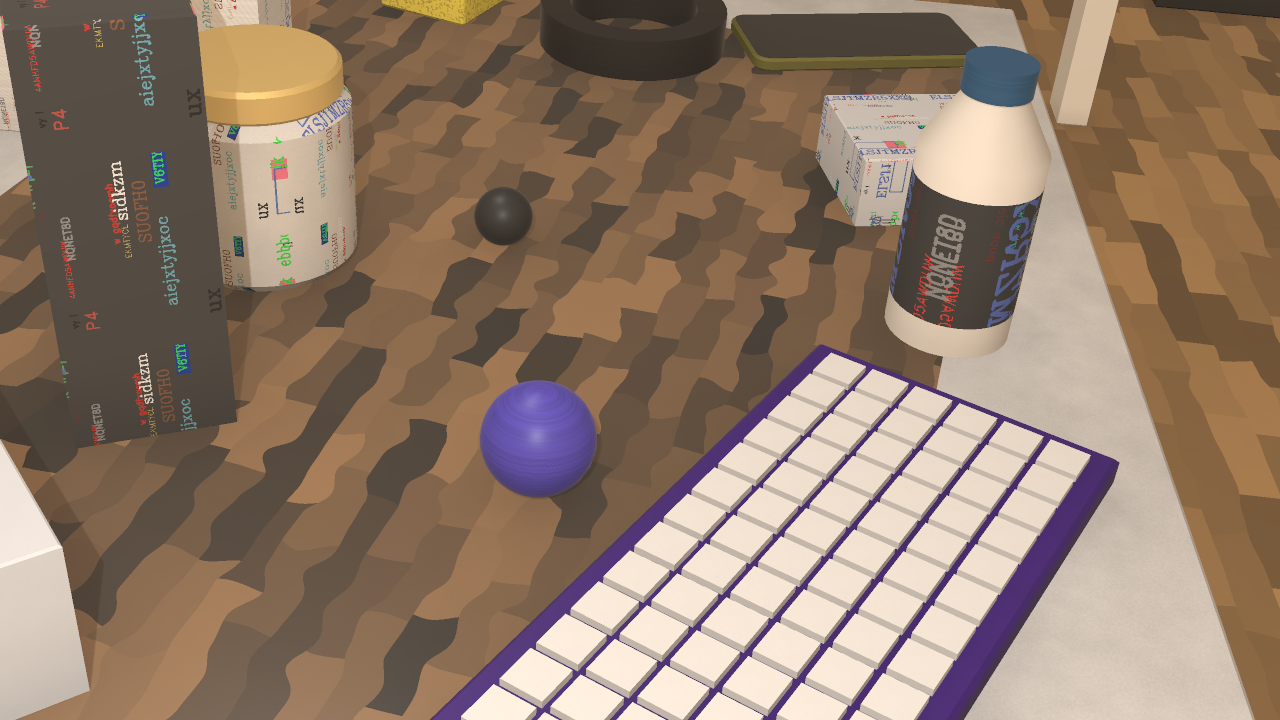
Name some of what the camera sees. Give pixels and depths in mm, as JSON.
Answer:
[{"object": "jar", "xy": [279, 154], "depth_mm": 626}]

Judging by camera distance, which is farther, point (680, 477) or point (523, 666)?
point (680, 477)

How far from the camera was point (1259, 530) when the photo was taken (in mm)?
2008

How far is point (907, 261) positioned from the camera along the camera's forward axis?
653mm

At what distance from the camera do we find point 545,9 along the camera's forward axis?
0.892 metres

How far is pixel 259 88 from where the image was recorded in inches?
24.28

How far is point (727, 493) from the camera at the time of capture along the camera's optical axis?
21.54 inches

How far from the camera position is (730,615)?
19.52 inches

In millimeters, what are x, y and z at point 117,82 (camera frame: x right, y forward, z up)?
(-170, 498, 90)

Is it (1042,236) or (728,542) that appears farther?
(1042,236)

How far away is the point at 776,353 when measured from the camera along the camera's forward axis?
25.76 inches

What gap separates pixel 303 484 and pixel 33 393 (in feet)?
0.401

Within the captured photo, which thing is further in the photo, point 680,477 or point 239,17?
point 239,17

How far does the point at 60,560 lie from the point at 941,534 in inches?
11.40

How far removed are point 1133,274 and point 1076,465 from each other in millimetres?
2084

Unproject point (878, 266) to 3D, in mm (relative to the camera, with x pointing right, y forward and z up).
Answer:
(113, 721, 44)

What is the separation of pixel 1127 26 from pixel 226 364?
3261mm

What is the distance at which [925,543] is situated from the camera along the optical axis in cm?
53.2
